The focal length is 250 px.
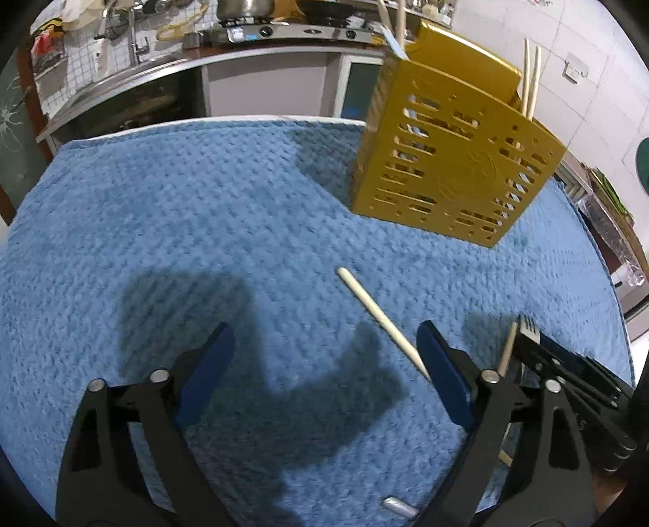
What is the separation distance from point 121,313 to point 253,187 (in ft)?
0.48

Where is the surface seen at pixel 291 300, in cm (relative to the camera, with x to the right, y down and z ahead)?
(-2.0, 2.6, 15.2)

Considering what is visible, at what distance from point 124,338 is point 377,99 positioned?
0.785 feet

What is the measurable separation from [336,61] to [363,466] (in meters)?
1.23

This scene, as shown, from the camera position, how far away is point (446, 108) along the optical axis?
0.388 feet

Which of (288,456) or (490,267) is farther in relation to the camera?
(490,267)

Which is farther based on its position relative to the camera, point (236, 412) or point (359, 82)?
point (359, 82)

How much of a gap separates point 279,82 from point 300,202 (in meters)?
0.94

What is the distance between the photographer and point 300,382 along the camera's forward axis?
0.13 meters

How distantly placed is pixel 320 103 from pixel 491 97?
1157 mm

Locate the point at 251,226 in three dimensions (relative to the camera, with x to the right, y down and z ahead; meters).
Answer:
(-0.053, -0.024, 0.179)

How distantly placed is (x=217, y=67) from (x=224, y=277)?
860 mm

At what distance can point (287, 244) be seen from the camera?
6.90 inches

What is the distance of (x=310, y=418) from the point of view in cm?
11.5

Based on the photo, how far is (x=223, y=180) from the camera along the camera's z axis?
204 mm

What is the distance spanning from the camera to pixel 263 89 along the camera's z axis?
0.81 metres

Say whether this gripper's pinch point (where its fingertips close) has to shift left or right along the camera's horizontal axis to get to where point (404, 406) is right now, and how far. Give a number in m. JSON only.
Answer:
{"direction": "right", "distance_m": 0.048}

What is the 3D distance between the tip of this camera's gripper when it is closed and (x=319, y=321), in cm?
1.8

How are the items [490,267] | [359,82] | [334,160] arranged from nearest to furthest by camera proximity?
[490,267], [334,160], [359,82]

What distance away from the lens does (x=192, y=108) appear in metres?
0.73

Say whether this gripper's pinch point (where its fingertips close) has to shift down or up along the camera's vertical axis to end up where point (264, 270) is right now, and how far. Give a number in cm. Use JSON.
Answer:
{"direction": "up", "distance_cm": 2.7}

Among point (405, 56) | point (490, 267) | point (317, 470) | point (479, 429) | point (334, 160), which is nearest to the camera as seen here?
point (479, 429)

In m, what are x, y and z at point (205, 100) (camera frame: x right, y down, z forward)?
(-0.413, -0.547, 0.670)

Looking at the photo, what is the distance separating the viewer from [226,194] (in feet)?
0.64

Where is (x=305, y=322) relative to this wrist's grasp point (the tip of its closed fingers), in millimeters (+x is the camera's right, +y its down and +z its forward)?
(-11, 4, 16)

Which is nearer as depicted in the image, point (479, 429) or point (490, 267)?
point (479, 429)

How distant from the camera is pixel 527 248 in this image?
223mm
